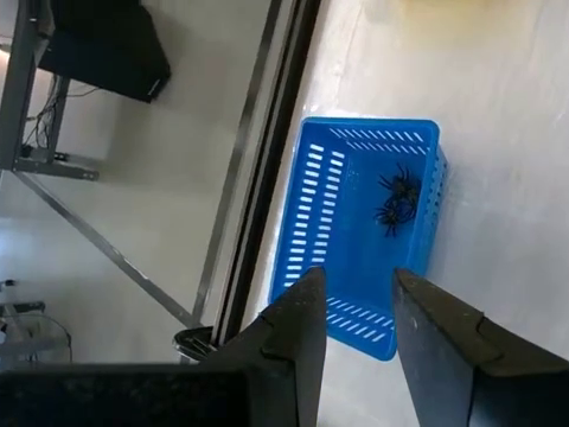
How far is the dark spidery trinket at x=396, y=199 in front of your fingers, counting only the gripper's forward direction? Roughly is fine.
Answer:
around 190mm
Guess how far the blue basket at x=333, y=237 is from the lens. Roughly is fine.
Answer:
around 332mm
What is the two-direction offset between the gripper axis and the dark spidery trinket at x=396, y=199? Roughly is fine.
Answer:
right by 45mm, down by 34mm
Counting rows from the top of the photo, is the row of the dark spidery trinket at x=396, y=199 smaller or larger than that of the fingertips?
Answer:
smaller
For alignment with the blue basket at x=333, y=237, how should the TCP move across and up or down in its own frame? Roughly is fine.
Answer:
left by 3mm, down by 75mm
